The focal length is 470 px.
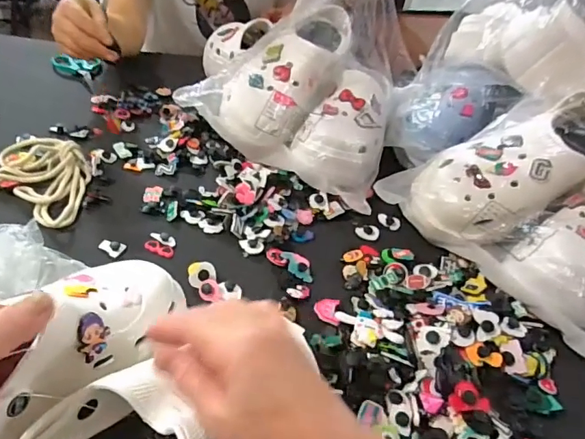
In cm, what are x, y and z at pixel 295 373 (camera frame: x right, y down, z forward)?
(0.1, 7.7, 23.5)

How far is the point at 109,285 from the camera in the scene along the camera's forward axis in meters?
0.358

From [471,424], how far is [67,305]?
33.1cm

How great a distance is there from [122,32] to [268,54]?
1.242ft

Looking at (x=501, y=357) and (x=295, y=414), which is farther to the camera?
(x=501, y=357)

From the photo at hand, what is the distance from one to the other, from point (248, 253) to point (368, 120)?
246 millimetres

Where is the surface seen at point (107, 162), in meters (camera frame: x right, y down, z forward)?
(-0.253, -0.077, 0.626)

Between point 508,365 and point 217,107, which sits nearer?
point 508,365

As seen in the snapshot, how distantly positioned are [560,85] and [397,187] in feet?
0.752

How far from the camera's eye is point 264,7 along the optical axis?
1091 millimetres

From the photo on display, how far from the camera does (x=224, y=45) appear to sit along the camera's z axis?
0.845m

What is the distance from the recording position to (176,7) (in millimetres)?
1005

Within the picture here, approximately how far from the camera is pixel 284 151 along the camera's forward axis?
0.635 meters

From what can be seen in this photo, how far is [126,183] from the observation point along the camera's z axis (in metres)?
0.602

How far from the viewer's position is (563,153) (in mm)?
549

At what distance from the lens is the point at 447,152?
0.619m

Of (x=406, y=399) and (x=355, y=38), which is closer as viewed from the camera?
(x=406, y=399)

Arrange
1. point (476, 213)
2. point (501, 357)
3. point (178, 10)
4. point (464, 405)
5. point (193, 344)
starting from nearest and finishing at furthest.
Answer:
point (193, 344) → point (464, 405) → point (501, 357) → point (476, 213) → point (178, 10)

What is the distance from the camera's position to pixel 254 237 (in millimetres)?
555

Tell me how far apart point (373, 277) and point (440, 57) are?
1.488 feet

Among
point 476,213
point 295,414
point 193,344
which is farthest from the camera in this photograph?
point 476,213

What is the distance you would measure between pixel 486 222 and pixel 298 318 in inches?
9.68

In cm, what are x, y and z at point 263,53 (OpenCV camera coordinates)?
(-4.2, -22.8, 66.4)
